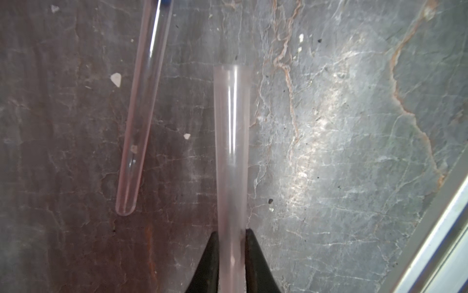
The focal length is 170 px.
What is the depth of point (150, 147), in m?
0.127
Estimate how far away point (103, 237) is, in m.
0.149
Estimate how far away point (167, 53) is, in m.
0.112
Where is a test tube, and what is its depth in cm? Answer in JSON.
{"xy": [161, 18], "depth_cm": 10.8}
